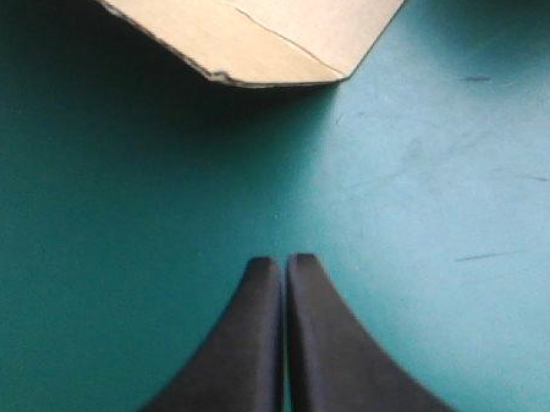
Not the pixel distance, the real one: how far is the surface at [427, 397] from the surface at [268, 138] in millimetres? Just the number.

152

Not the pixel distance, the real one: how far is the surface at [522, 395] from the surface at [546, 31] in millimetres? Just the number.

122

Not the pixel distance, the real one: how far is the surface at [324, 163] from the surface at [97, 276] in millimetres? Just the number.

89

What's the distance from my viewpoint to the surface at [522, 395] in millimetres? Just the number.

193

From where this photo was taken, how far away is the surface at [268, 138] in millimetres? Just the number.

217

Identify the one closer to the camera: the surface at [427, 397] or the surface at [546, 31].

surface at [427, 397]

